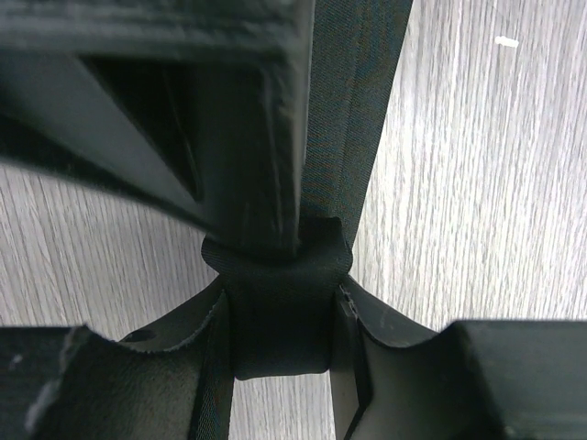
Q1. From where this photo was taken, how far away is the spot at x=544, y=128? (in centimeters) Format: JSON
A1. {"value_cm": 14.1}

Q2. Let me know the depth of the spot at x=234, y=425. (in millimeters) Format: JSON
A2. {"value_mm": 177}

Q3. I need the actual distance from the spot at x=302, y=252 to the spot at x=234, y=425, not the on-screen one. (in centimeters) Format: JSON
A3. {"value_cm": 11.7}

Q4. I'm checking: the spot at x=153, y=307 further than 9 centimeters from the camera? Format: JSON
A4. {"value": true}

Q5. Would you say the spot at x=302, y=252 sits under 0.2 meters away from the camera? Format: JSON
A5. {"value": true}

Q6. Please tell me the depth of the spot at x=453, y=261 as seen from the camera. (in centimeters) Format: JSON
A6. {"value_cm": 15.6}

